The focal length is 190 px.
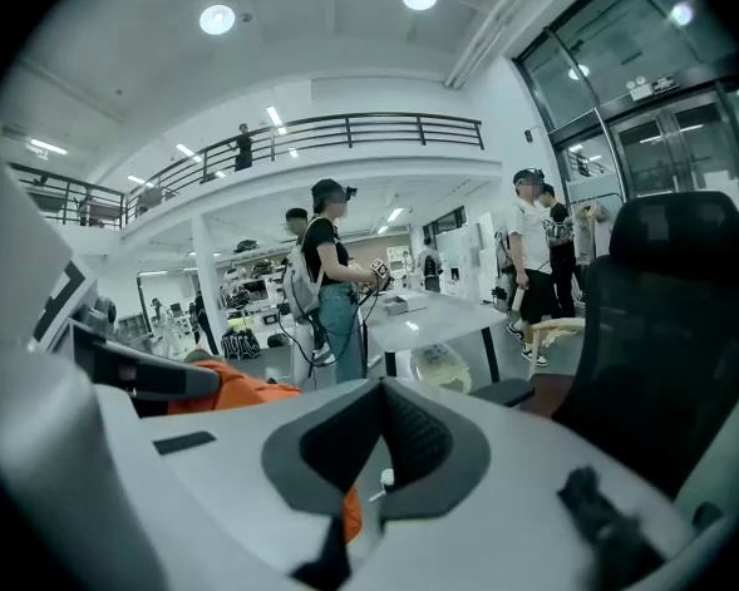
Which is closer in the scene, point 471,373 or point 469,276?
point 471,373

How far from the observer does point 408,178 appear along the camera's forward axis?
2.782 meters

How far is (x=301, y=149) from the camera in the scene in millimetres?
2537

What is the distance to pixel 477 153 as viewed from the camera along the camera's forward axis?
8.306 ft

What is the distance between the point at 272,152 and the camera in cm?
246.7

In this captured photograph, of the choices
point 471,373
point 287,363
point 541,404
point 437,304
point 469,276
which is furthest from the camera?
point 469,276

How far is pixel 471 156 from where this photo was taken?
8.289ft

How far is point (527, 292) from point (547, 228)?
21.93 inches

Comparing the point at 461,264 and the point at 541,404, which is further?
the point at 461,264

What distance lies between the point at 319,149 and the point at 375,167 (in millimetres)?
1022

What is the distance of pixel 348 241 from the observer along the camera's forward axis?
520.6 centimetres

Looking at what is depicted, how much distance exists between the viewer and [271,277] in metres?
2.900

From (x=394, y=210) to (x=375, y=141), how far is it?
6.323 ft

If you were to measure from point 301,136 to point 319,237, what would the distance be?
2.941m

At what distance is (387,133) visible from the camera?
261.1cm

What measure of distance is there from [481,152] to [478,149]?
0.064 m

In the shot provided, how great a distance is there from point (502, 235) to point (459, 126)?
307.4cm

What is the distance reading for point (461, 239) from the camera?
391.4 cm

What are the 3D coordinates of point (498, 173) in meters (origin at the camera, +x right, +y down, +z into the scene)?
(2.387, -2.269, 2.684)

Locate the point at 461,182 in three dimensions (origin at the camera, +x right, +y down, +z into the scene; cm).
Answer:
(205.0, -255.7, 359.0)

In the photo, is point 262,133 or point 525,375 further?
point 262,133

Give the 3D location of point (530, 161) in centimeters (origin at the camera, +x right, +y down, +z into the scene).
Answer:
(252.1, -212.5, 199.4)

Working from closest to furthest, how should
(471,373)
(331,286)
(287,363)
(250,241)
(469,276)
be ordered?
(331,286), (471,373), (287,363), (250,241), (469,276)
